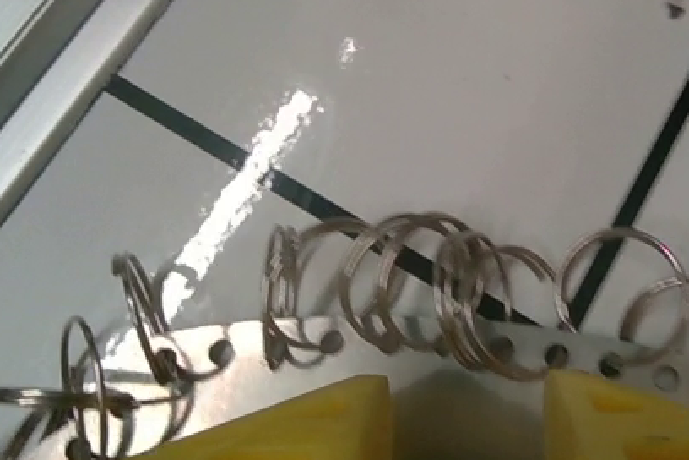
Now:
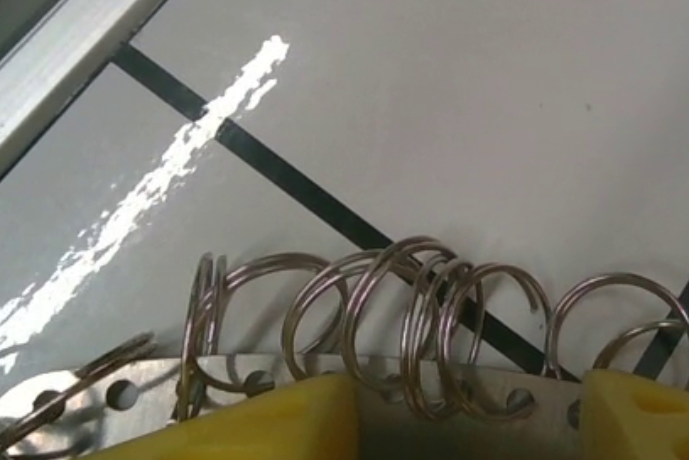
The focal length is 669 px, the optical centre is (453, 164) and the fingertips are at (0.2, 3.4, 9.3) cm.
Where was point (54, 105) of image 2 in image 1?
[63, 130]
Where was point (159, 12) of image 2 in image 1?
[141, 46]
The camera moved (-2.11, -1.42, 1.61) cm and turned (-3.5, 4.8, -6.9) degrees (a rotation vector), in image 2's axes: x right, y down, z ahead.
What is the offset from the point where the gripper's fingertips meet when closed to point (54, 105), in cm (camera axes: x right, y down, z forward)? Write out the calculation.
In image 1: (63, 130)
Lens distortion: small
Without the rotation = (63, 130) rotated by (3.5, -4.8, 6.9) degrees = (-9, 33)
Parallax in y = 33 - 105 = -72 px
Pixels from centre = 33 - 164 = -131 px
Depth = (focal length × move down - pixels from centre × move ahead) / parallax = (669 × (-1.42) - (-131) × 1.61) / (-72) = (-949.98 - (-210.91)) / (-72) = -739.07 / (-72) = 10.3 cm
Right of the camera = (x - centre x) × depth / focal length = (54 - 453) × 10.3 / 669 = -6.1 cm
Down from the camera = (y - centre y) × depth / focal length = (105 - 164) × 10.3 / 669 = -0.9 cm
From the fingertips = (right, down, depth) - fingertips = (-6.1, -0.9, 10.3) - (0.2, 3.4, 9.3) = (-6.3, -4.3, 1.0) cm
Is that point where the fingertips would close? no
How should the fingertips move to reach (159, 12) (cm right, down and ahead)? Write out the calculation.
In image 1: (141, 46)
Lens distortion: small
Without the rotation = (141, 46) rotated by (3.5, -4.8, 6.9) degrees = (85, -45)
Parallax in x = 85 - 159 = -74 px
Pixels from centre = 85 - 453 = -368 px
Depth = (focal length × move right - pixels from centre × move ahead) / parallax = (669 × (-2.11) - (-368) × 1.61) / (-74) = (-1411.59 - (-592.48)) / (-74) = -819.11 / (-74) = 11.1 cm
Right of the camera = (x - centre x) × depth / focal length = (159 - 453) × 11.1 / 669 = -4.9 cm
Down from the camera = (y - centre y) × depth / focal length = (12 - 164) × 11.1 / 669 = -2.5 cm
From the fingertips = (right, down, depth) - fingertips = (-4.9, -2.5, 11.1) - (0.2, 3.4, 9.3) = (-5.1, -5.9, 1.8) cm
Is that point where the fingertips would close? no
